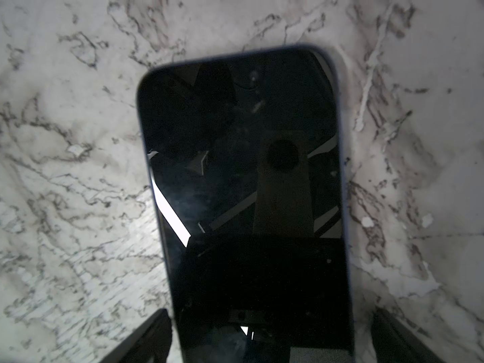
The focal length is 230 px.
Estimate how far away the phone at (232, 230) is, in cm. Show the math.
True span ≈ 6.8 cm
Opposite edges: (162, 236), (343, 223)
Span in the image = √((343 - 162)² + (236 - 223)²) = 181 px
Distance from the camera = focal length × true span / span in the image = 230 × 6.8 / 181 = 8.6 cm
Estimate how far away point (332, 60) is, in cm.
8.5
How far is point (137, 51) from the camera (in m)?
0.088
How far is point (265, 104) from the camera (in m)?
0.078
